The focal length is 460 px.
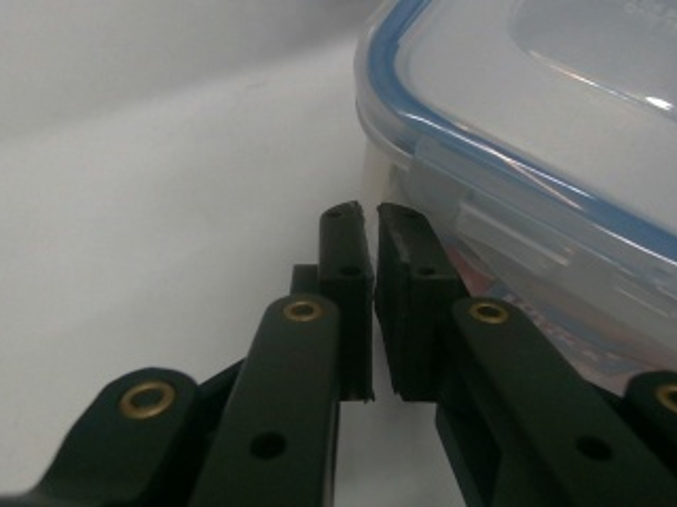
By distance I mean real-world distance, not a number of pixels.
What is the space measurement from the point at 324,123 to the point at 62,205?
0.087m

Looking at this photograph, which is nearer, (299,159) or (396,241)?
(396,241)

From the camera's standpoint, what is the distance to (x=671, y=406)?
0.197 feet

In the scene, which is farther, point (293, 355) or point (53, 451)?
point (53, 451)

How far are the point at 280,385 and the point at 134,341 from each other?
7.9 cm

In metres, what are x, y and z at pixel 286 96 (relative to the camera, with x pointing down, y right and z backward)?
(-0.056, -0.018, -0.163)

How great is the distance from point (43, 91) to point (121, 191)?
52 millimetres

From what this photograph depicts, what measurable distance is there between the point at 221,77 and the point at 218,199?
0.169 feet

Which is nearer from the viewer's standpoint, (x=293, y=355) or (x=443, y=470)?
(x=293, y=355)

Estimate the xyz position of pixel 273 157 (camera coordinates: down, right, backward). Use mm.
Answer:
(-32, -21, -152)

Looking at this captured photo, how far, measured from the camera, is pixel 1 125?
0.151 meters

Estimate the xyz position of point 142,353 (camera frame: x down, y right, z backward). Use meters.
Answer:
(0.027, -0.052, -0.122)

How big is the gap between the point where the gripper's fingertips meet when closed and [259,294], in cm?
4.0

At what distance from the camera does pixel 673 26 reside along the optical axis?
7.56 inches

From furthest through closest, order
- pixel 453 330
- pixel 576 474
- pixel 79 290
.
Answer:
pixel 79 290
pixel 453 330
pixel 576 474

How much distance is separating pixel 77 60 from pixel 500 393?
179mm

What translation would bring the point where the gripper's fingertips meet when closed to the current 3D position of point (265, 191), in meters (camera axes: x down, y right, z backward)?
(-0.022, -0.033, -0.034)

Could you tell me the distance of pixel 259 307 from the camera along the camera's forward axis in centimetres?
13.0

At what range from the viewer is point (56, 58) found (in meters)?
0.164

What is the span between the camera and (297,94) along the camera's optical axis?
0.163 m

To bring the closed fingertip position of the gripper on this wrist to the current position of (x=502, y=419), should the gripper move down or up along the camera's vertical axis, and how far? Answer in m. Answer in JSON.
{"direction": "down", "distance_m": 0.019}

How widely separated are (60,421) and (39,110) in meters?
0.104

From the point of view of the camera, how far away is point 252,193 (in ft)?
0.476

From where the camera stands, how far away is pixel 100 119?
15.4 cm

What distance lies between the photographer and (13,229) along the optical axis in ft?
0.445

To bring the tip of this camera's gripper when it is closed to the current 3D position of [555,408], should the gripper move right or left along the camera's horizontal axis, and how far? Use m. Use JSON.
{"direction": "right", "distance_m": 0.017}

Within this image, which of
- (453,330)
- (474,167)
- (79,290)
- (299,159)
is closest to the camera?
(453,330)
